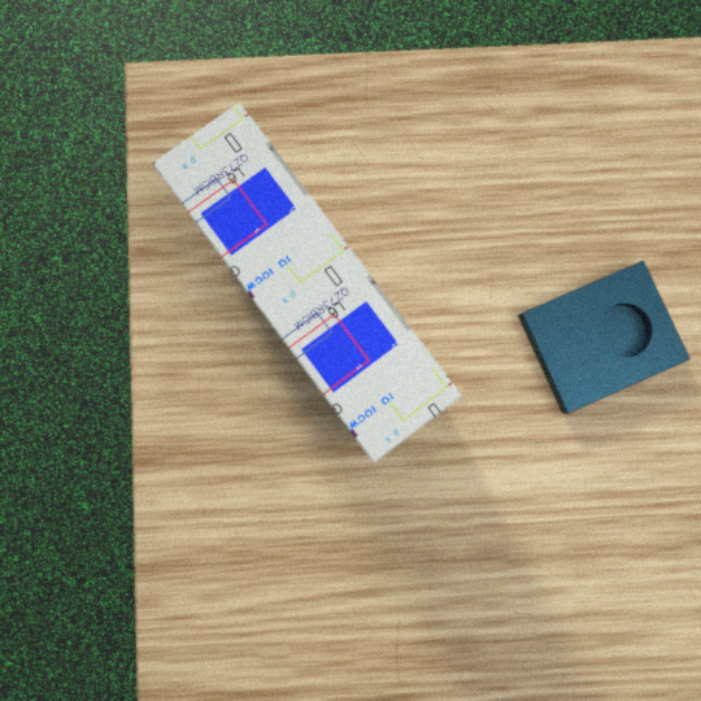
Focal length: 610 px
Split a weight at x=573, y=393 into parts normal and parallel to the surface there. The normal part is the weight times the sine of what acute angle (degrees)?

approx. 90°

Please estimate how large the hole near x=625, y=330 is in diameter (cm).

approx. 3.0 cm

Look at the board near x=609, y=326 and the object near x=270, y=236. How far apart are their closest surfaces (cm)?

approx. 5.8 cm

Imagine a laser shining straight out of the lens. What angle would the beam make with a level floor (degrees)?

approx. 84°

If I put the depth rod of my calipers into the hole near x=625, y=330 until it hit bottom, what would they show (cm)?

approx. 0.8 cm

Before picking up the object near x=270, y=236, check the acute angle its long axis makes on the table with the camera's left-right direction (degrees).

approx. 53°

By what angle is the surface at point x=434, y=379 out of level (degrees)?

approx. 0°

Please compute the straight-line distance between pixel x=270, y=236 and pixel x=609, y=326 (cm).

approx. 19.4 cm

